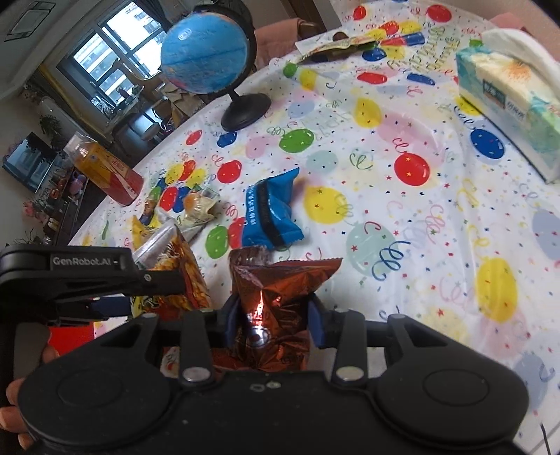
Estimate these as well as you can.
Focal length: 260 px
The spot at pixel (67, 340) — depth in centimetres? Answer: 27.7 cm
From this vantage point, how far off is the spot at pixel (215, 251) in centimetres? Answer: 28.5 cm
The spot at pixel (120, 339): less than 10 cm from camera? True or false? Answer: True
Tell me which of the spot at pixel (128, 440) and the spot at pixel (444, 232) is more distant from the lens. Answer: The spot at pixel (444, 232)
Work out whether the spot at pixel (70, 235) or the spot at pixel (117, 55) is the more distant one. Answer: The spot at pixel (117, 55)
